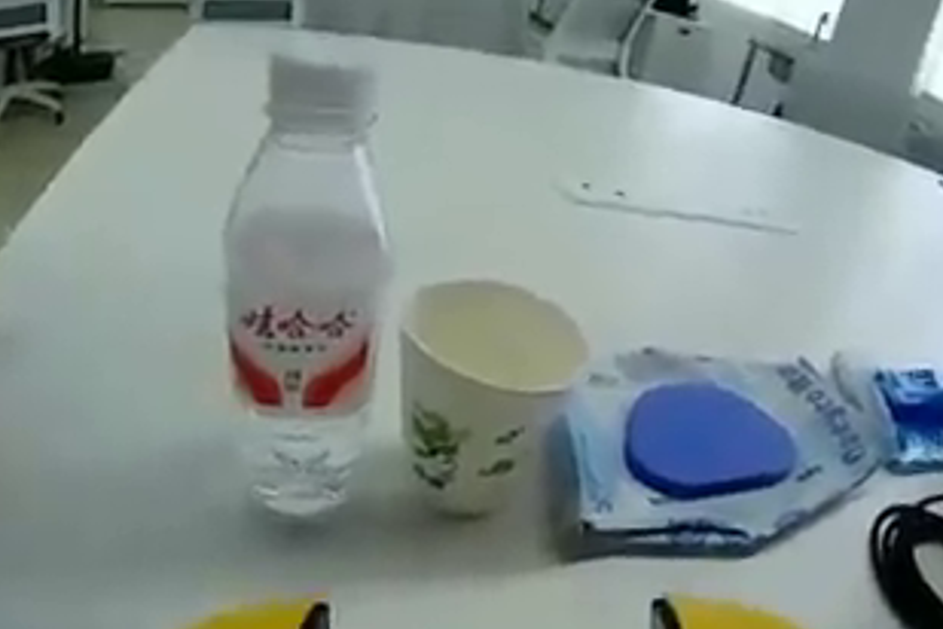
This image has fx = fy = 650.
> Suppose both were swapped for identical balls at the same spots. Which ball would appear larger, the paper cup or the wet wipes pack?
the paper cup
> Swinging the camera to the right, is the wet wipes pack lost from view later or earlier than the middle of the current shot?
later
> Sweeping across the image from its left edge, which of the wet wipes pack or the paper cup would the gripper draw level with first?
the paper cup
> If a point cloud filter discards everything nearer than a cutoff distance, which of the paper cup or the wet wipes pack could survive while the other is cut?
the wet wipes pack
